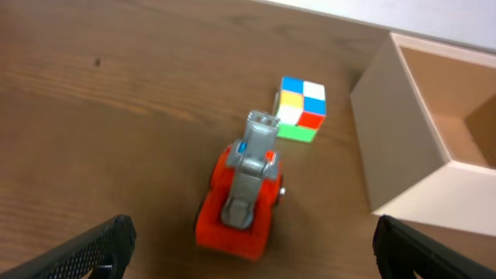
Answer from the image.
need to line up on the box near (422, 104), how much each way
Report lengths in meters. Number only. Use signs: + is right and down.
(+0.149, -0.006)
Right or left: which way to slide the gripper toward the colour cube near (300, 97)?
right
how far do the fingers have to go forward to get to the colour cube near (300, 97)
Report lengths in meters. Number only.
0.193
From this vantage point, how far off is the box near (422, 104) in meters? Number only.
0.214
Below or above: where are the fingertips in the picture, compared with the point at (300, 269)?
above
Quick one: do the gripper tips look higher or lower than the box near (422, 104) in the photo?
lower
